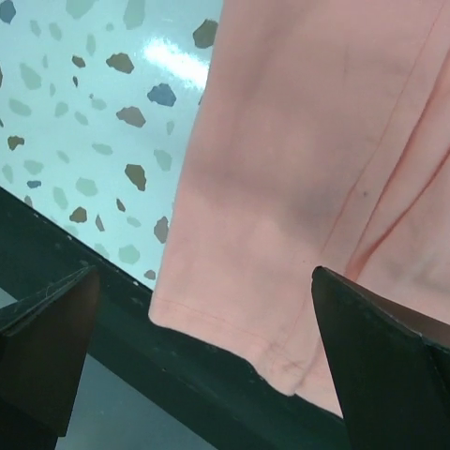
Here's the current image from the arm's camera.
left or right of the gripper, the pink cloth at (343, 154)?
right
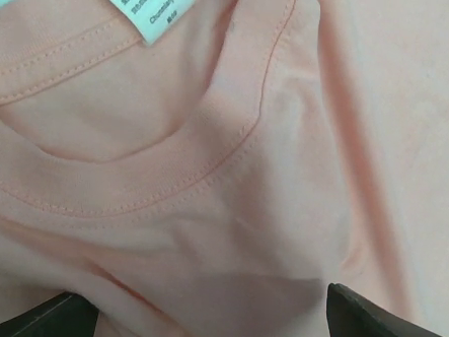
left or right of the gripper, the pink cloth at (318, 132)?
right
